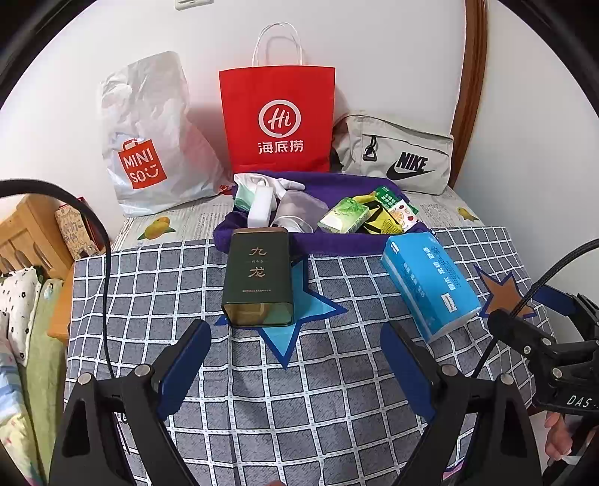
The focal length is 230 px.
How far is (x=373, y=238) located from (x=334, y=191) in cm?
19.1

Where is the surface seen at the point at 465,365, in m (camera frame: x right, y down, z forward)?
(0.238, 0.148, 0.232)

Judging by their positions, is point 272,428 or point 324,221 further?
point 324,221

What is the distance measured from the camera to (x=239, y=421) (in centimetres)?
19.3

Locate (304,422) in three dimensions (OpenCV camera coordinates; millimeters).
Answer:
(10, 176, 204)

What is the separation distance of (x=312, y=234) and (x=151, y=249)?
271mm

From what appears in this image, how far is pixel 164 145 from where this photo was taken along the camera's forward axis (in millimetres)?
319

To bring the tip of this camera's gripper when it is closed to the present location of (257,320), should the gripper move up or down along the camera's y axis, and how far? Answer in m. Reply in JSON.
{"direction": "down", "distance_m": 0.040}

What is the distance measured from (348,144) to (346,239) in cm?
28.7

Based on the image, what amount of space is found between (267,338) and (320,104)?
0.436 metres

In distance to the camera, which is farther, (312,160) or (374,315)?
(312,160)

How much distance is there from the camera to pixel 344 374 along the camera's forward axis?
9.43 inches

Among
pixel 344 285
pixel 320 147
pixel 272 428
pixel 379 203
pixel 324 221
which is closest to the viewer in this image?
pixel 272 428

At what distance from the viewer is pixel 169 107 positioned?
0.285 metres

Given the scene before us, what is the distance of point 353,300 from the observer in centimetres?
30.7

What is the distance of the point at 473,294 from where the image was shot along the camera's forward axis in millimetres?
246

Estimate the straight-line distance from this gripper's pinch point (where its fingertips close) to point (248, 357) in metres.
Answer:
0.158

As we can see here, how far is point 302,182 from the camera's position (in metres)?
0.488

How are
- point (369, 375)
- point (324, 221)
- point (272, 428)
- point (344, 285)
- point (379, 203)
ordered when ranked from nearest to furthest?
1. point (272, 428)
2. point (369, 375)
3. point (344, 285)
4. point (324, 221)
5. point (379, 203)

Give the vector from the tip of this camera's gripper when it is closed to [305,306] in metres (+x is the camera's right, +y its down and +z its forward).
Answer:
(0.013, 0.028, 0.174)

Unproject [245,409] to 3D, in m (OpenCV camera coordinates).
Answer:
(-0.053, 0.159, 0.203)

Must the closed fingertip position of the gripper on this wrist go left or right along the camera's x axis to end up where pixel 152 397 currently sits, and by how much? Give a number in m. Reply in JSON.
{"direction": "left", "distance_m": 0.049}

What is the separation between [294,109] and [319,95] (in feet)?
0.195

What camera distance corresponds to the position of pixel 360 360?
25.0cm

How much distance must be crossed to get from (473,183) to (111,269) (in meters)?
1.019

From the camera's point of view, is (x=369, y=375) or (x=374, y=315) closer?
(x=369, y=375)

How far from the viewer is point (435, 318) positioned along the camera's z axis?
23.8 cm
